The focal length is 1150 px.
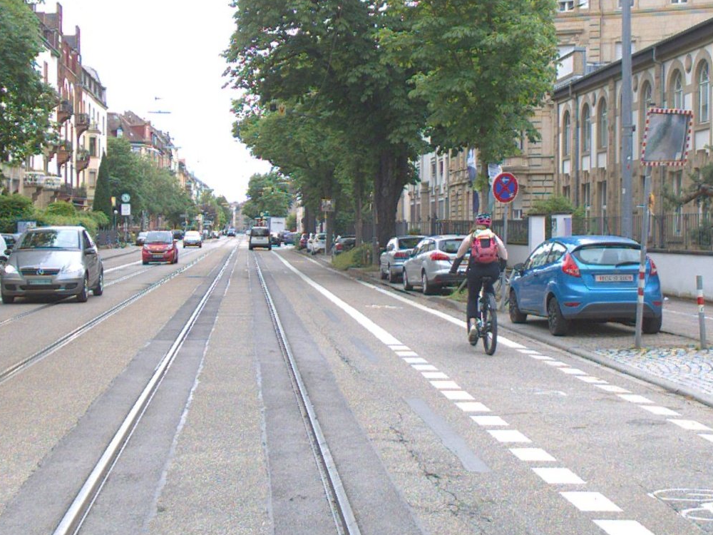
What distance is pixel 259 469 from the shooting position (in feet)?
24.2

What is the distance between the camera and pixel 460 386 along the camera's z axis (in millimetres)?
11621

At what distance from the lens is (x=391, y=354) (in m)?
14.5

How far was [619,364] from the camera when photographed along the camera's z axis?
1424cm

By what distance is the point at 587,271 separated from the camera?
17.3 metres

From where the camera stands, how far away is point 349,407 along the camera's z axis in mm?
10040

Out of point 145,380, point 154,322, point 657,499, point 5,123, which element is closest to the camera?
point 657,499

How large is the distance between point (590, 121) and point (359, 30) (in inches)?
593

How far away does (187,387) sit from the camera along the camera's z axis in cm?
1111

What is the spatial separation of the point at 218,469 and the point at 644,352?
9.00m

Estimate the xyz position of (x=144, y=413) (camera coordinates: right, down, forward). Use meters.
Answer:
(-1.81, 1.18, 9.81)

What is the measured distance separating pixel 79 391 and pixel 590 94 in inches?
1728

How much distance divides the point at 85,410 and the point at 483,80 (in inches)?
687

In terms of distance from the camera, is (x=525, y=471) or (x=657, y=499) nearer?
(x=657, y=499)

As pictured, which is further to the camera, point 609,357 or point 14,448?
point 609,357

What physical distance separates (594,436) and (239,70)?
42.1 meters

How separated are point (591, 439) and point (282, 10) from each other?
35.8m

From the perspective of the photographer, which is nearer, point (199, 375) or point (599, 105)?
point (199, 375)

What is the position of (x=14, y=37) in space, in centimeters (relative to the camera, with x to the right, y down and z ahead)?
(-1229, -787, 4092)

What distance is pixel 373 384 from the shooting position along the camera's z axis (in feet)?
38.0

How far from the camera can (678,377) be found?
1293 centimetres

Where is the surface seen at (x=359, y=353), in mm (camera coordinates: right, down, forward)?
(41, 1016, 14314)

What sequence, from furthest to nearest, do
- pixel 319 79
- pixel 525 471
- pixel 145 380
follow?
pixel 319 79
pixel 145 380
pixel 525 471
